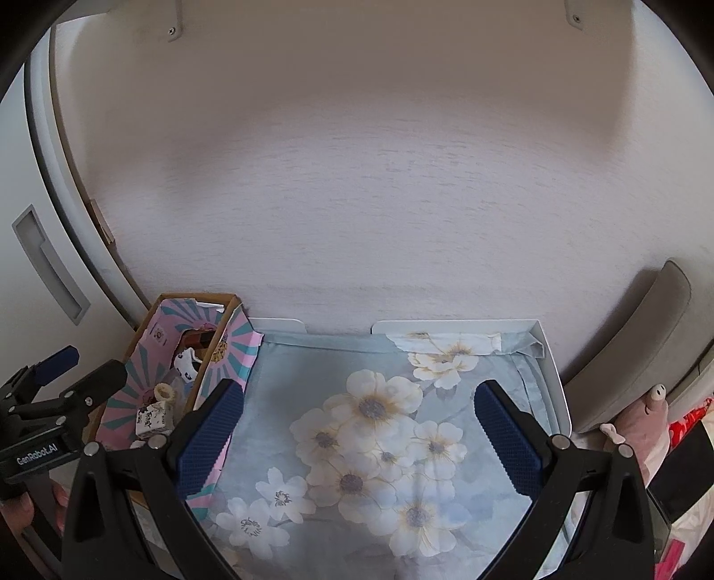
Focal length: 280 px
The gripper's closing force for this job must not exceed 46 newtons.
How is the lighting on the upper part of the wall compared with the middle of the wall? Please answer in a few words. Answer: Darker, in shadow
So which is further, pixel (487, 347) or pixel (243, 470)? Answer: pixel (487, 347)
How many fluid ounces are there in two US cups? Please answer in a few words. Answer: 16 US fluid ounces
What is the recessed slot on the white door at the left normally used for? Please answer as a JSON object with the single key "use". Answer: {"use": "gripping the door to open or close it"}
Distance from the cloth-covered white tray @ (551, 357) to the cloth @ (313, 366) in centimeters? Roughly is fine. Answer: Just about 35 centimetres.
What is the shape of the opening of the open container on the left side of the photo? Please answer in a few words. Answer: Roughly rectangular
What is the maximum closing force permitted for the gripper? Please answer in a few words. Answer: 46 newtons
